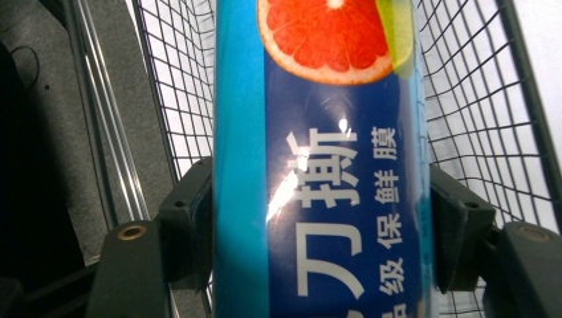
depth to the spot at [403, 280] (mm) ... 63
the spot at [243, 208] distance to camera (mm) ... 64
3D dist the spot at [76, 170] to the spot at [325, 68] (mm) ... 1362
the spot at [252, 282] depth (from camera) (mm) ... 62
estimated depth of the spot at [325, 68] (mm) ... 61
